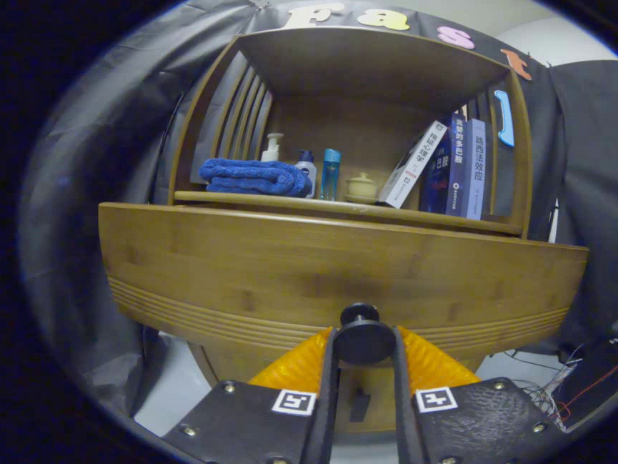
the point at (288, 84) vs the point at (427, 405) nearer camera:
The point at (427, 405)
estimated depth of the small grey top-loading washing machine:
Small grey top-loading washing machine not found
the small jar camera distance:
52 centimetres
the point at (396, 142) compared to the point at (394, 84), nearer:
The point at (394, 84)
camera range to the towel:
35 centimetres
